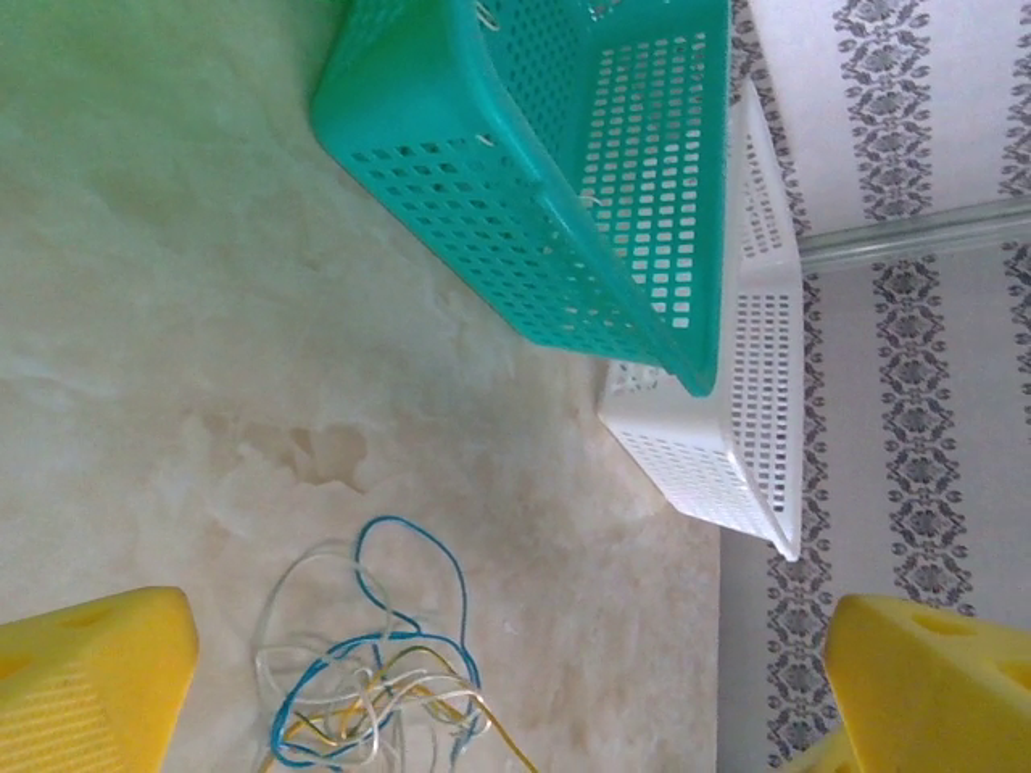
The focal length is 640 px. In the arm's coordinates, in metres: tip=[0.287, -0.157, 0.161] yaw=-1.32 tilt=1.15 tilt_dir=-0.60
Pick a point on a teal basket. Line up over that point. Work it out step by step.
Teal basket: at (488, 173)
Where the gripper would land: (36, 569)
Error right in the picture ~ 0.089 m
Error up in the picture ~ 0.135 m
Picture right, in the arm's axes = (cos(yaw), sin(yaw)) = (cos(-1.32), sin(-1.32)) = (0.248, -0.969)
Picture up, in the arm's axes = (-sin(yaw), cos(yaw)) = (0.969, 0.248)
Move = error right * picture right + error up * picture up = 0.089 * (0.248, -0.969) + 0.135 * (0.969, 0.248) = (0.153, -0.053) m
Goal = tip + move = (0.287, -0.157) + (0.153, -0.053) = (0.440, -0.210) m
Distance to move = sqrt(0.153**2 + (-0.053)**2) = 0.162 m
Lined up to begin with (within 0.02 m)? 0.162 >= 0.02, so no
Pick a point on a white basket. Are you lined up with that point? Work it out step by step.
White basket: at (720, 451)
Where the gripper would land: (36, 569)
Error right in the picture ~ 0.318 m
Error up in the picture ~ 0.055 m
Picture right, in the arm's axes = (cos(yaw), sin(yaw)) = (cos(-1.32), sin(-1.32)) = (0.248, -0.969)
Picture up, in the arm's axes = (-sin(yaw), cos(yaw)) = (0.969, 0.248)
Move = error right * picture right + error up * picture up = 0.318 * (0.248, -0.969) + 0.055 * (0.969, 0.248) = (0.132, -0.295) m
Goal = tip + move = (0.287, -0.157) + (0.132, -0.295) = (0.419, -0.452) m
Distance to move = sqrt(0.132**2 + (-0.295)**2) = 0.323 m
Lined up (within 0.02 m)? 0.323 >= 0.02, so no
